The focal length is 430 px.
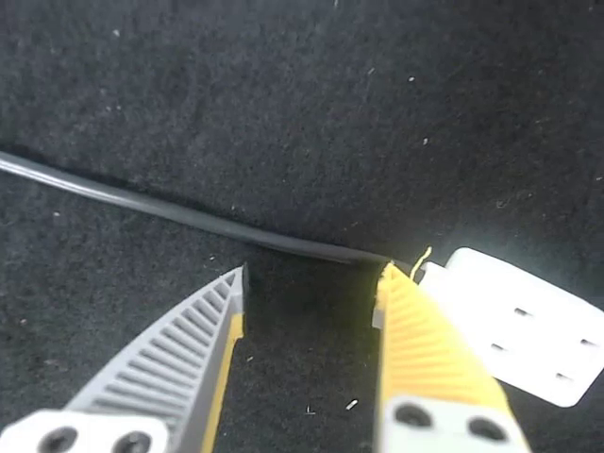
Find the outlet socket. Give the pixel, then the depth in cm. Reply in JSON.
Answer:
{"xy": [524, 331], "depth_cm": 11.9}

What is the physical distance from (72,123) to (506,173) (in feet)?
0.398

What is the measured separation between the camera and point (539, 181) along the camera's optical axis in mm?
129

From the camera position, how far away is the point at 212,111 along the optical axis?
114 mm

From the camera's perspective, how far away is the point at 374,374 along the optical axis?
14.1 cm

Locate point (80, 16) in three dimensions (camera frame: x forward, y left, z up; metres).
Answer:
(0.105, 0.051, 0.050)

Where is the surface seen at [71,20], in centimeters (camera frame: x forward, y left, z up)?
(10.5, 5.3, 4.9)

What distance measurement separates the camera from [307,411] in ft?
0.467

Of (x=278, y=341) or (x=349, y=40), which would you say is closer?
(x=349, y=40)

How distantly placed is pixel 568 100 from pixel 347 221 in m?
0.072

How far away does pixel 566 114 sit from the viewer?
0.410ft

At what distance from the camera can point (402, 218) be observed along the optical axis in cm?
12.7

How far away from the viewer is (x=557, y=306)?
0.384 feet

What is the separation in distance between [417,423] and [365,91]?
0.082 metres

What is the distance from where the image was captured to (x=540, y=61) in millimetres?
120
